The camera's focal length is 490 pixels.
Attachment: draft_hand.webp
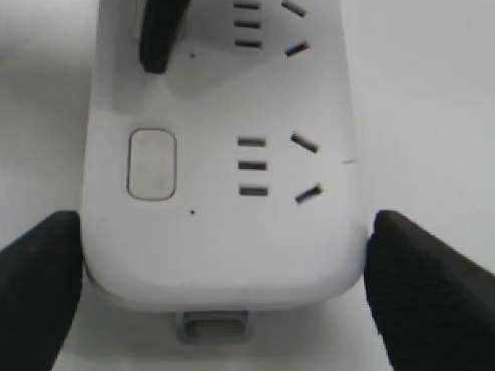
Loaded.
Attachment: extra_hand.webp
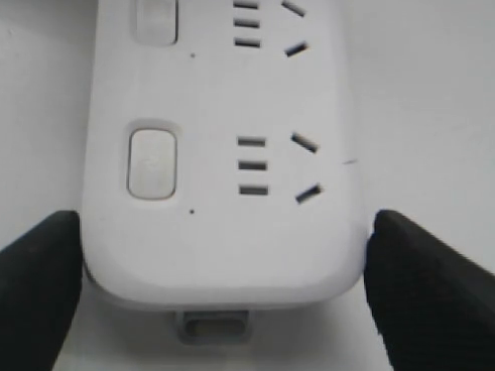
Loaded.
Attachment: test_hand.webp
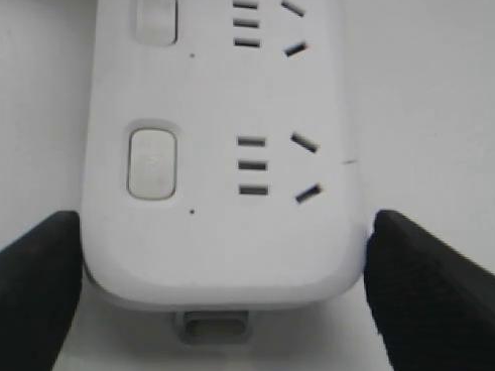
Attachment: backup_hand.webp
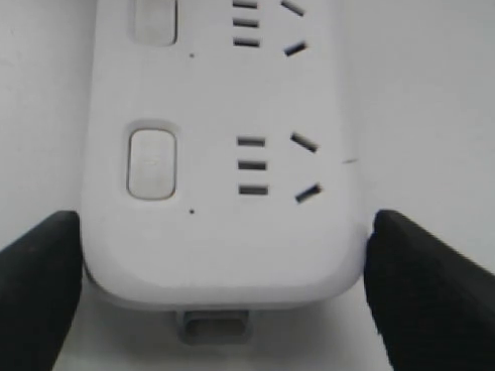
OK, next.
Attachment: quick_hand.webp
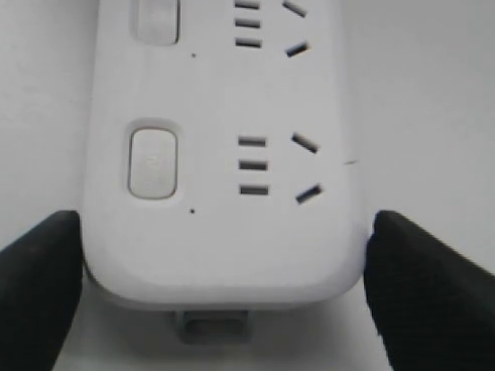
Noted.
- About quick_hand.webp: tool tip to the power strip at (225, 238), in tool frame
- 1 millimetre left, 15 millimetres up and 12 millimetres back.
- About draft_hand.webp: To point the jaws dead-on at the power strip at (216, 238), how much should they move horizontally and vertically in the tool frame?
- 3 millimetres left and 10 millimetres up.
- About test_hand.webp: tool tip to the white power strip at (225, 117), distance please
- Around 36 millimetres.
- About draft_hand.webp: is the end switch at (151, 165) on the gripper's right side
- Nope.
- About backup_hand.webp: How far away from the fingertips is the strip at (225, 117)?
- Around 36 millimetres.
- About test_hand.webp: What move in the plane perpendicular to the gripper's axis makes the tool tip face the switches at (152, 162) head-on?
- 17 millimetres left and 28 millimetres up.
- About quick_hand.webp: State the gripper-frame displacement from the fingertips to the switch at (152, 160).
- 17 millimetres left, 29 millimetres up and 2 millimetres back.
